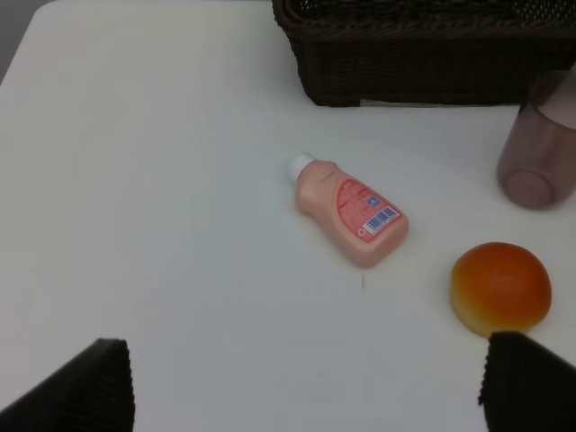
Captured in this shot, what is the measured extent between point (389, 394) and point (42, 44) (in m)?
0.498

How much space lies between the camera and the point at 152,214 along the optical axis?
455mm

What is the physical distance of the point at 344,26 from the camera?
17.70 inches

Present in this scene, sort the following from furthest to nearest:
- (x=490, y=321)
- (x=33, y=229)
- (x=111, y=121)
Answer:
1. (x=111, y=121)
2. (x=33, y=229)
3. (x=490, y=321)

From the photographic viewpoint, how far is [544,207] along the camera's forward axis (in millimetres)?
447

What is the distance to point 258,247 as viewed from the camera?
43.5 centimetres

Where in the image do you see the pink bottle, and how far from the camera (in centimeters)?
[350,211], 41.7 centimeters

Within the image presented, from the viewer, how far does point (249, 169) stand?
1.586 ft

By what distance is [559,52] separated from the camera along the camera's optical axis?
1.511 ft

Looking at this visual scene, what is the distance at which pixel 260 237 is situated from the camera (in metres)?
0.441

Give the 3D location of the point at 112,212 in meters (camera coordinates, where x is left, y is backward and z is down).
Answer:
(0.144, -0.456, 0.000)

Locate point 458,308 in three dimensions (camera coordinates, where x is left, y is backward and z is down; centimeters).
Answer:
(-11.9, -38.1, 6.6)

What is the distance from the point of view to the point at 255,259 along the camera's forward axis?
42.8cm

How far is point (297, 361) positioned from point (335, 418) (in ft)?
0.146

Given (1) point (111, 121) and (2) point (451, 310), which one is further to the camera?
(1) point (111, 121)

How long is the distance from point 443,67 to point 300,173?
161 millimetres

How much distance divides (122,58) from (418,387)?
1.418 feet
